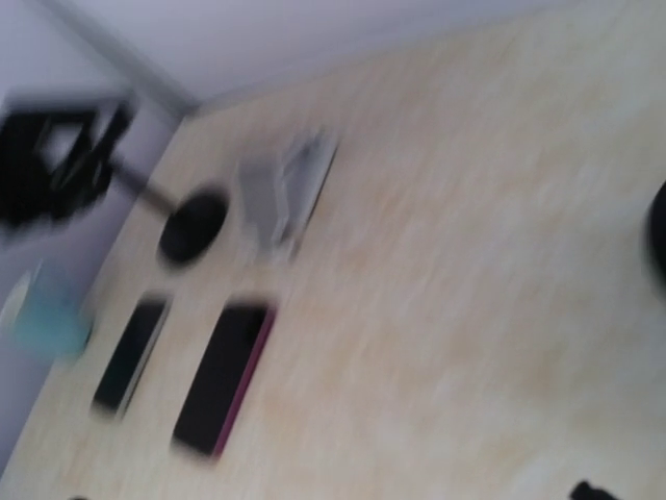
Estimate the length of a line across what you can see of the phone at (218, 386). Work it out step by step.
Actual span ~ 14.4 cm
Edges: (194, 449), (253, 301)
Span in pixels = sqrt((253 - 194)**2 + (449 - 301)**2) = 159 px
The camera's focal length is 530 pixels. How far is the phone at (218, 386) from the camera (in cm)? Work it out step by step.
Distance = focal length * actual span / span in pixels = 530 * 14.4 / 159 = 48.0 cm
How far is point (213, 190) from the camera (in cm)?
66.1
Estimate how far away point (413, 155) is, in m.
0.468
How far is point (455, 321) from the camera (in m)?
0.355
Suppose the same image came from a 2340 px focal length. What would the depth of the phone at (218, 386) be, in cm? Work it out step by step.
Distance = focal length * actual span / span in pixels = 2340 * 14.4 / 159 = 211.9 cm
